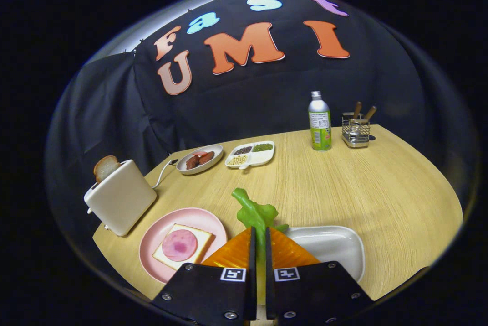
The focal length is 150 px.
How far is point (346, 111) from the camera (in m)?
0.55
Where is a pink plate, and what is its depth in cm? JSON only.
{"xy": [193, 217], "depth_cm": 26.3}
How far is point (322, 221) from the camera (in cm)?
21.2
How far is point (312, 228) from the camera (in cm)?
18.3
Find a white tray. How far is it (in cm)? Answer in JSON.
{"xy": [258, 157], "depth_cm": 44.3}
